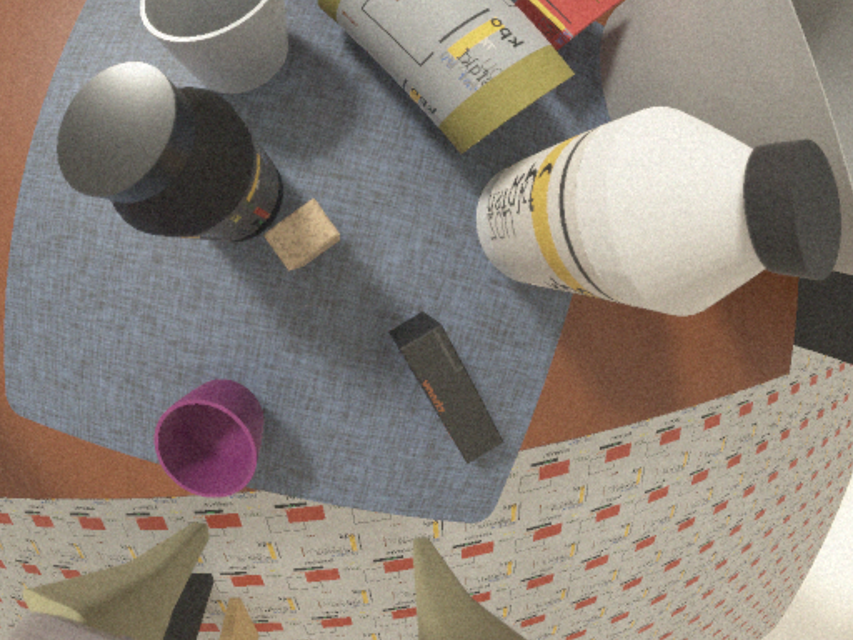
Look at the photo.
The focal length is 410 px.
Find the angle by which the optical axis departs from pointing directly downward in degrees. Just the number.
15
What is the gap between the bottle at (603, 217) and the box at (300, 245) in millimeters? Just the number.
65
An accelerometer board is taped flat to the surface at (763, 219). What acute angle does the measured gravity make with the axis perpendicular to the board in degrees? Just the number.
90
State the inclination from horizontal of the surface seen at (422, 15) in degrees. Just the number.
35
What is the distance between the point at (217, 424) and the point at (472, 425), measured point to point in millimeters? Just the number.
121
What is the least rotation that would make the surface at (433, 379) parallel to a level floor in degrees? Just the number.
0
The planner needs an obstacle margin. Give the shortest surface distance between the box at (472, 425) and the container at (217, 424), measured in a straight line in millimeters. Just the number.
69
